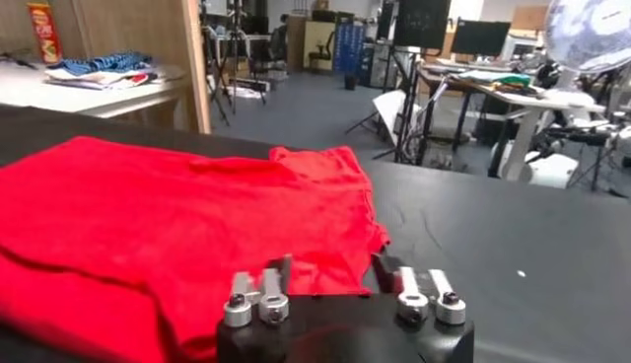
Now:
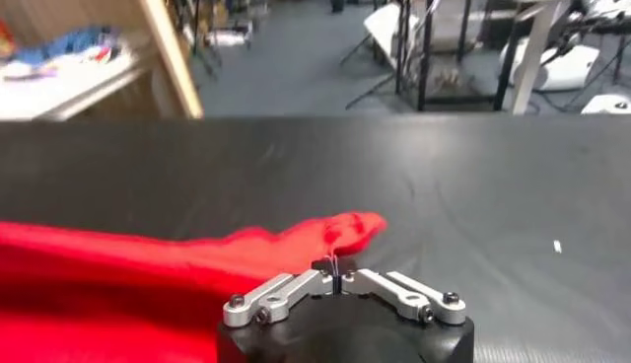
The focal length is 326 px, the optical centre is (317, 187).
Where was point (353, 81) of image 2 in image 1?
[355, 149]
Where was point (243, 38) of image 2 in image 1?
[260, 94]
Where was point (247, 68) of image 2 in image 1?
[258, 121]
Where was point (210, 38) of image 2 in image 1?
[229, 89]
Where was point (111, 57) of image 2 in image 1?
[146, 81]
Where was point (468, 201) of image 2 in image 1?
[453, 234]
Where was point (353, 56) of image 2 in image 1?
[358, 128]
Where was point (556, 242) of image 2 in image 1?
[521, 272]
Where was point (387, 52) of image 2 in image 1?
[390, 129]
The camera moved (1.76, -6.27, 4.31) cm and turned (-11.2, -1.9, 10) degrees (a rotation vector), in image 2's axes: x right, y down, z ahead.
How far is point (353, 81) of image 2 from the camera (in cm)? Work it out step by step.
In image 1: (355, 149)
Lens distortion: small
Without the rotation = (355, 149) rotated by (11.2, 1.9, -10) degrees = (355, 75)
Disparity in y = 75 - 81 = -6 px, too small to triangulate
Depth: about 277.5 cm
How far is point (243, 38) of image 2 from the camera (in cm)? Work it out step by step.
In image 1: (260, 94)
Lens distortion: small
Without the rotation = (260, 94) rotated by (11.2, 1.9, -10) degrees = (245, 33)
Disparity in y = 33 - 38 = -5 px, too small to triangulate
Depth: about 415.8 cm
